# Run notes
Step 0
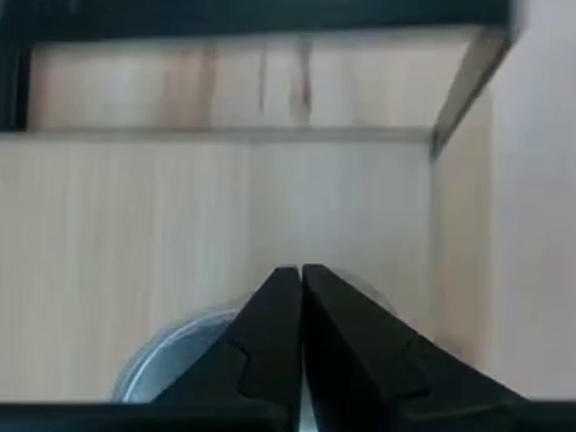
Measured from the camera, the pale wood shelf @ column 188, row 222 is 22.1 centimetres away.
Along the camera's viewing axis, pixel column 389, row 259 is 20.8 centimetres out.
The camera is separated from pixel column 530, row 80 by 24.4 centimetres.
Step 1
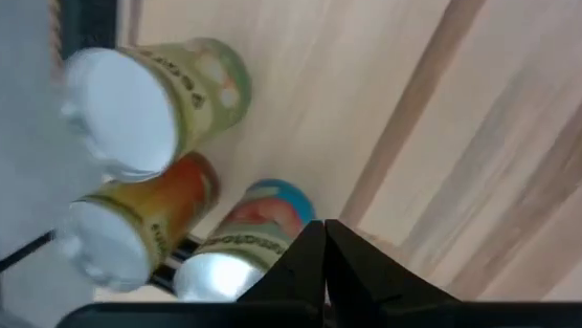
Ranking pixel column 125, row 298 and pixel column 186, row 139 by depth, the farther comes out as pixel column 125, row 298.
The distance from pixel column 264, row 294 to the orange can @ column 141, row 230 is 16.3 centimetres.
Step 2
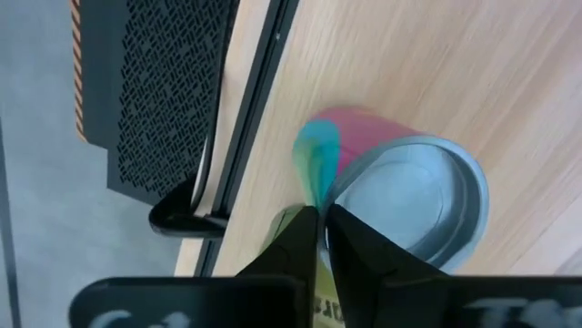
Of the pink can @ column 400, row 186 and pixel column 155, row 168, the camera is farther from pixel column 155, row 168.
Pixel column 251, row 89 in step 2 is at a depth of 20.2 centimetres.
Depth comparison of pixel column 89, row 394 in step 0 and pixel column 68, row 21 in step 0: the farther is pixel column 89, row 394 in step 0.
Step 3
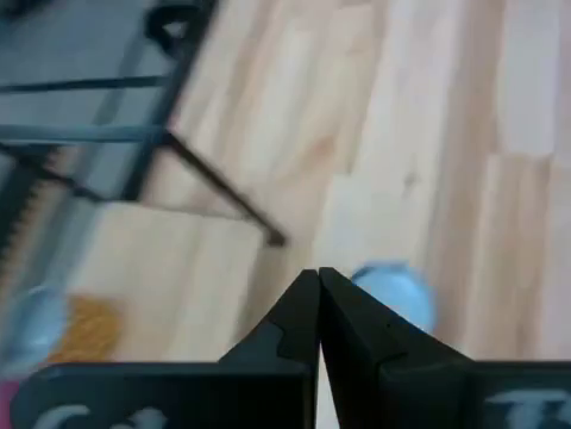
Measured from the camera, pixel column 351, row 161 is 37.2 centimetres away.
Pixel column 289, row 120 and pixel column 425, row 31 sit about 16.5 centimetres from each other.
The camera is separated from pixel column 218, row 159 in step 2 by 23.4 centimetres.
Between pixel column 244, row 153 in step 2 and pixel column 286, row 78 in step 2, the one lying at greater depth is pixel column 244, row 153 in step 2.
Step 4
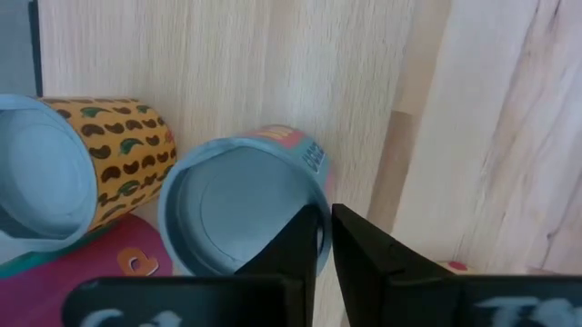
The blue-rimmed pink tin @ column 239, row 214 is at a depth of 11.7 centimetres.
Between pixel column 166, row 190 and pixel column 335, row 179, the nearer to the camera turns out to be pixel column 166, row 190.
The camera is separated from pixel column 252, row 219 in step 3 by 32.1 centimetres.
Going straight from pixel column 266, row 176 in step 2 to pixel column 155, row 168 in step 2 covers 48.3 centimetres.
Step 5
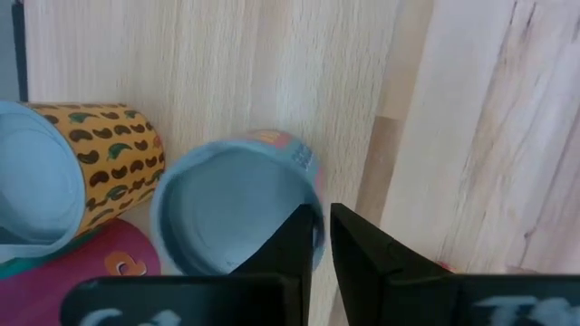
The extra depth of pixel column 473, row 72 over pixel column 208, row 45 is 2.9 centimetres.
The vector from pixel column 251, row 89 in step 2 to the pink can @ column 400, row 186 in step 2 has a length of 12.5 centimetres.
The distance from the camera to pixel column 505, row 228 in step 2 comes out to 19.1 centimetres.
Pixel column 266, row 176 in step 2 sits 20.8 centimetres from the camera.
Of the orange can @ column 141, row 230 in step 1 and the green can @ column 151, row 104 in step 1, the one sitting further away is the orange can.
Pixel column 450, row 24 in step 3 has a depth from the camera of 38.9 centimetres.
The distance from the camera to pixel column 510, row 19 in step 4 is 16.6 centimetres.
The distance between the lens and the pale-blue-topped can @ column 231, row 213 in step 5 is 12.1 centimetres.
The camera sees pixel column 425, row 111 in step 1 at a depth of 26.9 centimetres.
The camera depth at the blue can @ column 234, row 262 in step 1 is 18.7 centimetres.
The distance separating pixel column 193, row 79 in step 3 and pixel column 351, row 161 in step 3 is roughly 26.3 centimetres.
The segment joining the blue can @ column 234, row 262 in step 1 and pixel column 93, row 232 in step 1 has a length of 9.3 centimetres.
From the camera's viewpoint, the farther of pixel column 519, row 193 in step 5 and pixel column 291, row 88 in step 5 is pixel column 519, row 193 in step 5.
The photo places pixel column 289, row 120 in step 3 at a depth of 42.0 centimetres.
